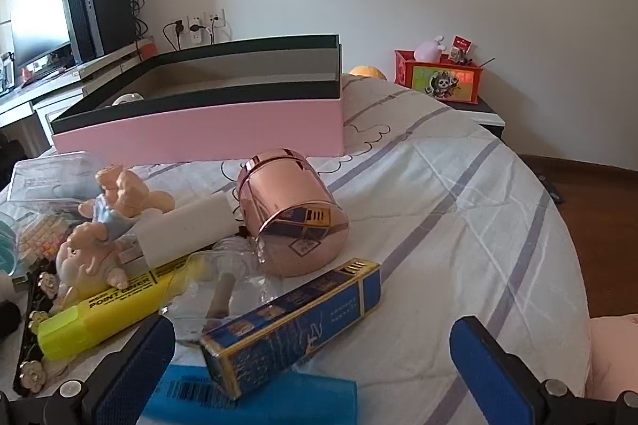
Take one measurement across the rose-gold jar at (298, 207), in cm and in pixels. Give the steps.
Real size ≈ 4.2 cm
Edges: (247, 229), (331, 194)
Size in pixels = √((331 - 247)² + (229 - 194)²) = 91 px
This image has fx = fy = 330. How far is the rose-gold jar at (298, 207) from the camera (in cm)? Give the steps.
Distance = focal length · real size / size in pixels = 330 · 4.2 / 91 = 15.2 cm
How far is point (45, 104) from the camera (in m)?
0.887
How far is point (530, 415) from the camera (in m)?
0.054
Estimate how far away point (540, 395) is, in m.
0.058
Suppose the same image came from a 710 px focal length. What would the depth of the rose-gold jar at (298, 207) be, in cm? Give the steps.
Distance = focal length · real size / size in pixels = 710 · 4.2 / 91 = 32.8 cm
